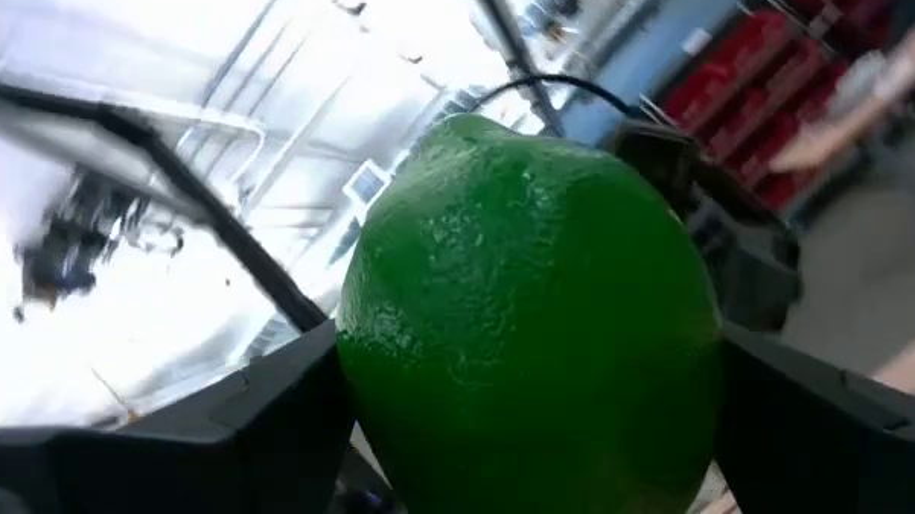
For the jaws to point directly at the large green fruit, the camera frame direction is up.
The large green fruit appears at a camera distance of 6.9 cm.
